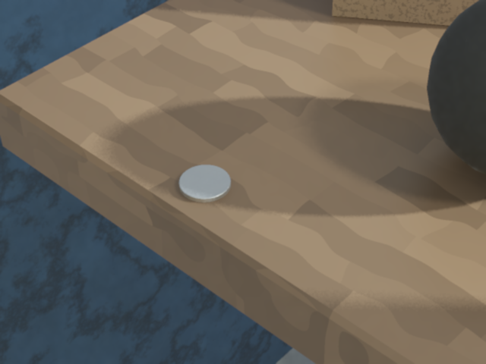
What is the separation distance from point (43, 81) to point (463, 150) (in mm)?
174

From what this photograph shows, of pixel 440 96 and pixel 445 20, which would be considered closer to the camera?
pixel 440 96

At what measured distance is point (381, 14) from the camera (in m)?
0.415

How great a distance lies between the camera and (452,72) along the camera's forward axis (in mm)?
306

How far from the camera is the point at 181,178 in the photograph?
1.102 feet

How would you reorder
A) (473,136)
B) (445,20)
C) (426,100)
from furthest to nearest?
(445,20), (426,100), (473,136)

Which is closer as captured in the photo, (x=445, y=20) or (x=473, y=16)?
(x=473, y=16)

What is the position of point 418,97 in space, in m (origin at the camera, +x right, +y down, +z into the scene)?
(0.070, -0.034, 0.374)

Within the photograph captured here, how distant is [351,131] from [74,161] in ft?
0.350

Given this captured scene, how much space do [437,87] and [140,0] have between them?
21.20 inches

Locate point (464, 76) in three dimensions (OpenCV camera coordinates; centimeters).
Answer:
(7.1, -3.4, 30.1)

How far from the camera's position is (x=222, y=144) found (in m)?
0.353

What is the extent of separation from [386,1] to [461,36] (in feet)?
0.355

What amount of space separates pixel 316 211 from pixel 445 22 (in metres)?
0.133

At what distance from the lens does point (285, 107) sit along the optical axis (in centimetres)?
37.0

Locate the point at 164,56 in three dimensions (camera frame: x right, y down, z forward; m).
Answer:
(-0.033, -0.053, 0.398)

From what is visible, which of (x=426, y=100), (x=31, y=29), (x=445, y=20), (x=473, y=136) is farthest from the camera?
(x=31, y=29)

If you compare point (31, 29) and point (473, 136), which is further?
point (31, 29)

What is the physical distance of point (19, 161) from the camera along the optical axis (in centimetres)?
79.3

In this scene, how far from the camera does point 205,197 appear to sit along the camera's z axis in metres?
0.328

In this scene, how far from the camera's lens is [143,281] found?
101.4cm

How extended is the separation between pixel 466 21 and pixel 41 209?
0.593m

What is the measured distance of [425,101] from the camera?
0.372 metres
